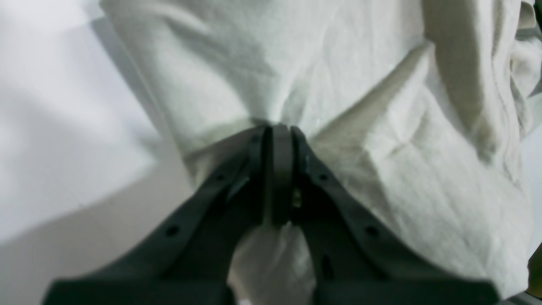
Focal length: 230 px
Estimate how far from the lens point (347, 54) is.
5.5 inches.
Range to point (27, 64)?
3.4 inches.
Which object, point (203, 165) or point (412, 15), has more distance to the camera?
Point (412, 15).
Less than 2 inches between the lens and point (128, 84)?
No.
